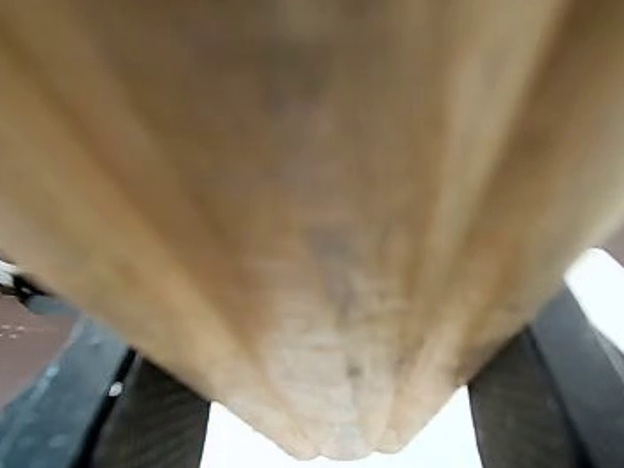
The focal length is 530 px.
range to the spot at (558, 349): 0.06 metres
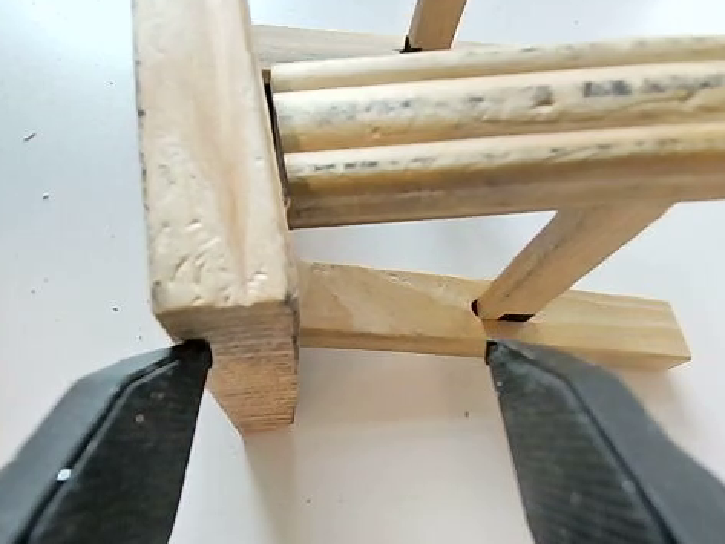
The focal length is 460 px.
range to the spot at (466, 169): 0.09 metres
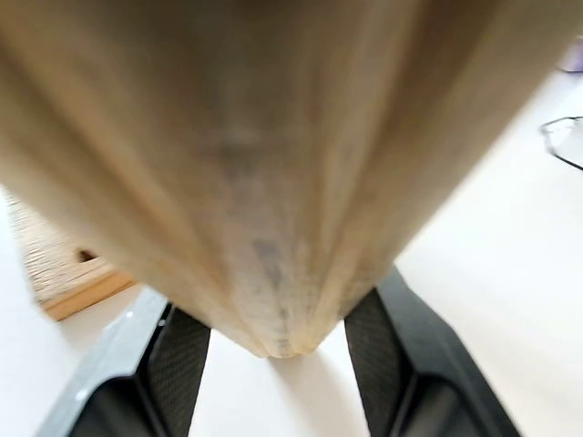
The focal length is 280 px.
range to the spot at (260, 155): 0.04 metres
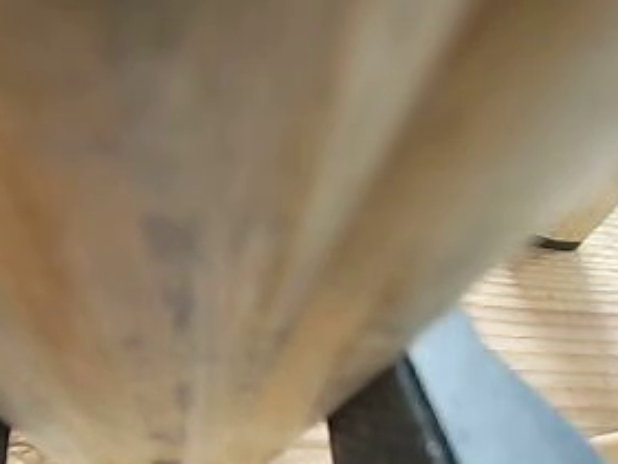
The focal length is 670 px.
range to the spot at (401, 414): 0.07 metres
